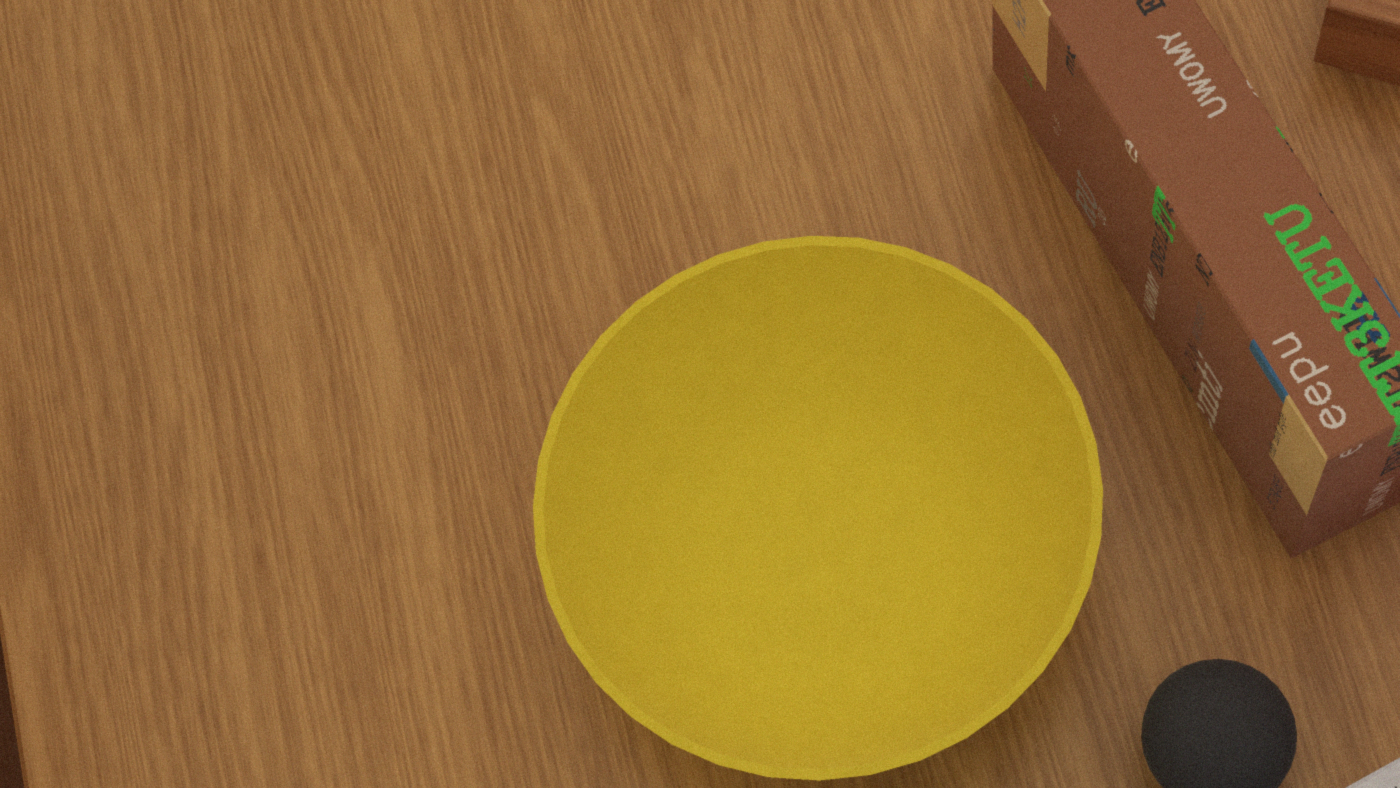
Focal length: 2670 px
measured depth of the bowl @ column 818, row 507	80 centimeters.
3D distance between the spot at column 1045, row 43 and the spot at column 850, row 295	9 centimeters.
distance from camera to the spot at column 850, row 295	79 centimeters.
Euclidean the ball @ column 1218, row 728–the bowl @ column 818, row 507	14 centimeters.
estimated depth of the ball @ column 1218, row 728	73 centimeters.
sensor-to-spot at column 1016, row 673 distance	74 centimeters.
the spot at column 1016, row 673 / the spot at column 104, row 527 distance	29 centimeters.
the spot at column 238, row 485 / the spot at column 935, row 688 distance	23 centimeters.
